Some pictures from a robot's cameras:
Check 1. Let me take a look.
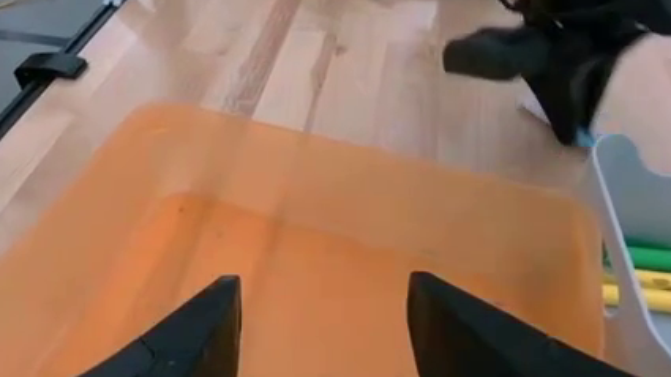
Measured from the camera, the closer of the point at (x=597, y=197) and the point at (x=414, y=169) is the point at (x=597, y=197).
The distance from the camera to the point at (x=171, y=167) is 34.2 centimetres.
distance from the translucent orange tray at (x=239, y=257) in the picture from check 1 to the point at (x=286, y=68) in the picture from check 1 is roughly 20.5 centimetres
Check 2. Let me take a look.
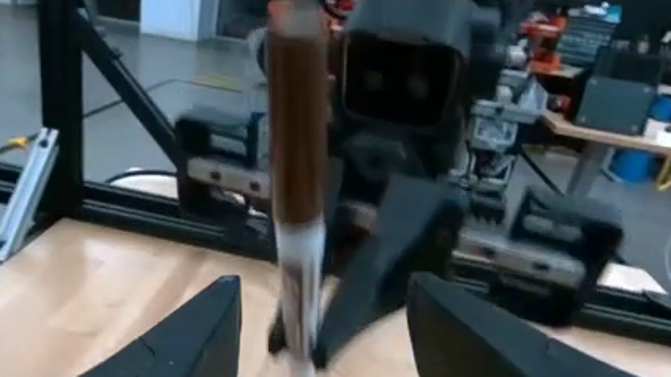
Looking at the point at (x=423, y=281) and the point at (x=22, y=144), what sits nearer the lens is the point at (x=423, y=281).
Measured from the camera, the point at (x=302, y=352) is 15.3 centimetres away.
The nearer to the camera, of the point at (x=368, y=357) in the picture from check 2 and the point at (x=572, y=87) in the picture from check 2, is the point at (x=368, y=357) in the picture from check 2.
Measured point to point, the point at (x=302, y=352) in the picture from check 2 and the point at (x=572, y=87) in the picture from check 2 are 224.4 centimetres apart.
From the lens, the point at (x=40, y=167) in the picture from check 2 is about 51.1 centimetres away.
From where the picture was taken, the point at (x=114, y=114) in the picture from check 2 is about 345.4 centimetres away.
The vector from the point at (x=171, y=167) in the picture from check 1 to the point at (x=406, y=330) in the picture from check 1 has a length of 18.7 centimetres.
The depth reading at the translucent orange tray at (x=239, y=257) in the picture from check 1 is 30.2 centimetres.
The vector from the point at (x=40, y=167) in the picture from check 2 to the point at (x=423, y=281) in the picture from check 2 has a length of 52.8 centimetres.
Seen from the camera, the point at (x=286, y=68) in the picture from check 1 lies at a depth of 44.5 centimetres.
